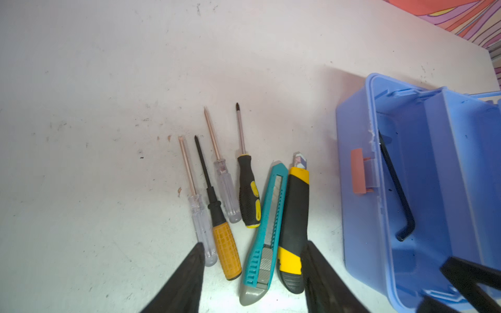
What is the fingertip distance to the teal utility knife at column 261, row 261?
0.130m

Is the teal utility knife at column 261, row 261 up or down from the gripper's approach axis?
down

